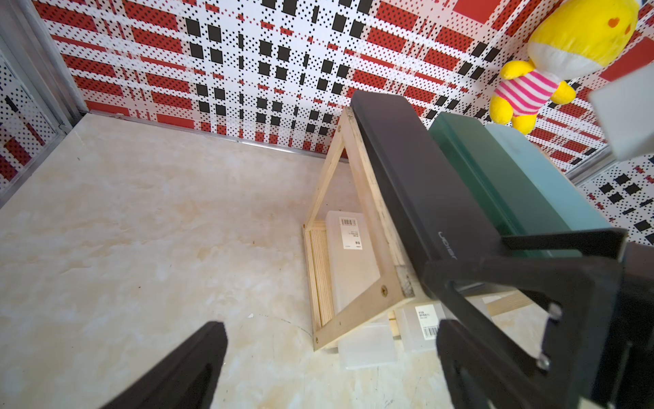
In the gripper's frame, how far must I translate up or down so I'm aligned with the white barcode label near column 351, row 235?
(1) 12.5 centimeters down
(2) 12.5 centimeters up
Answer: 1
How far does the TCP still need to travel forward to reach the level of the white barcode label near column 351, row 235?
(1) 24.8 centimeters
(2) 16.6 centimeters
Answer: 1
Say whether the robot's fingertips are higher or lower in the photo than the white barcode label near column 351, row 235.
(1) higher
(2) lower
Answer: 2
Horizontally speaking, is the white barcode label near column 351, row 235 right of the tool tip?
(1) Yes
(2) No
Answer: 1
